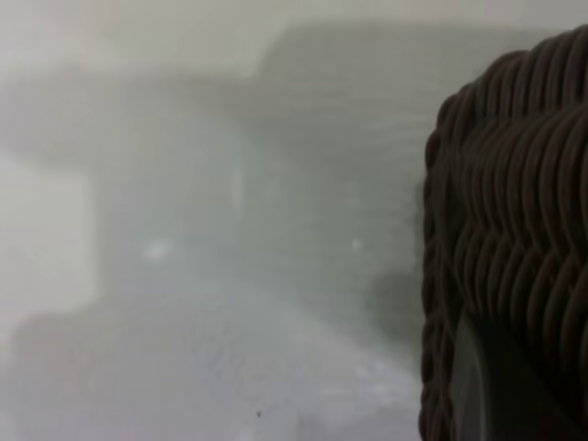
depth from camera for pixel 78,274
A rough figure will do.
around 19 centimetres
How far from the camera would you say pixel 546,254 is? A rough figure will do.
around 12 centimetres
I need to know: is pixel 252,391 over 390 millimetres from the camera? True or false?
false
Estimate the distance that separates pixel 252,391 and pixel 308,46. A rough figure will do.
around 13 centimetres
